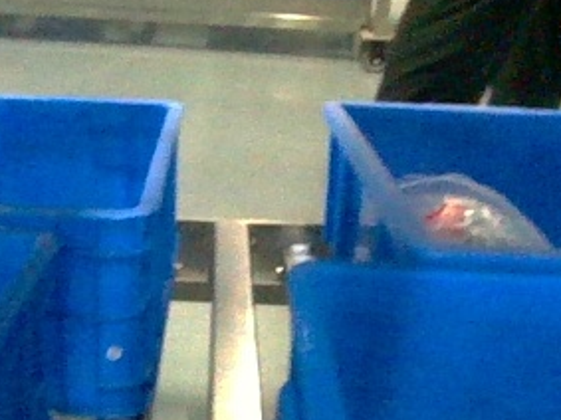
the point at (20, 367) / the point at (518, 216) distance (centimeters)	45.8
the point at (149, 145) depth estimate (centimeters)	91.0
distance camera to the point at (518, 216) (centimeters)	71.2
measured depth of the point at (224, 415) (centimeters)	57.7
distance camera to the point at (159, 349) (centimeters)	62.3
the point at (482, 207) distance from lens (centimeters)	72.4
